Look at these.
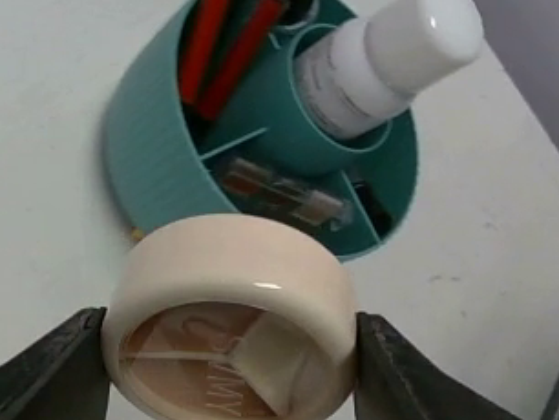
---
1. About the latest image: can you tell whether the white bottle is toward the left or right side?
right
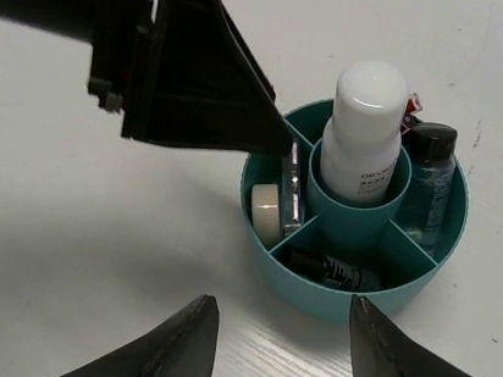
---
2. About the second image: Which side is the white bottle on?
right
